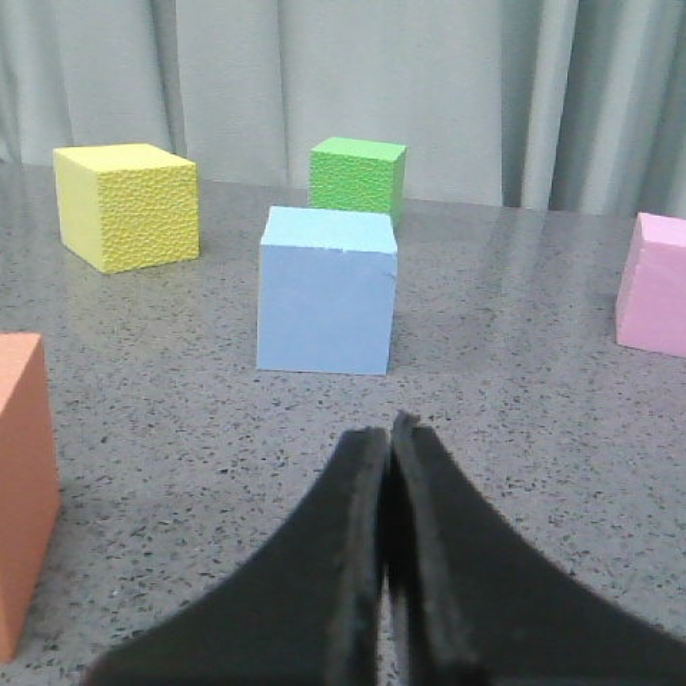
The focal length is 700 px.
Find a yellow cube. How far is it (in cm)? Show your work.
Pixel: (126, 196)
Opposite edges: (59, 211), (198, 204)
Span in the image = sqrt((198 - 59)^2 + (211 - 204)^2) = 139 px
Physical span ≈ 8.3 cm
Distance from the camera = focal length * physical span / span in the image = 700 * 8.3 / 139 = 41.8 cm
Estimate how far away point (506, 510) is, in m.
0.242
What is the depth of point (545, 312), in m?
0.412
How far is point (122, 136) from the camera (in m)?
0.617
